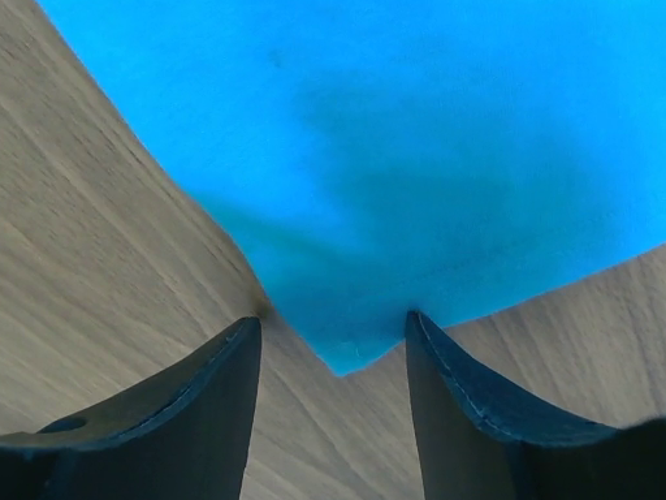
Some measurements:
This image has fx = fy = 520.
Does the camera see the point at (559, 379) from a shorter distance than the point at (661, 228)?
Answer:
no
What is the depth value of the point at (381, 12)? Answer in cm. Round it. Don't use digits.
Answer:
ten centimetres
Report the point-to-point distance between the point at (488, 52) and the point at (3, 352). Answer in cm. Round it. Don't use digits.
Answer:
seventeen centimetres
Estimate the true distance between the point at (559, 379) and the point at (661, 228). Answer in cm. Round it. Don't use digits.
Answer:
six centimetres
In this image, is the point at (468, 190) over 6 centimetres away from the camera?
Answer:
yes
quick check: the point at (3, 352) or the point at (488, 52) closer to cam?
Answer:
the point at (488, 52)
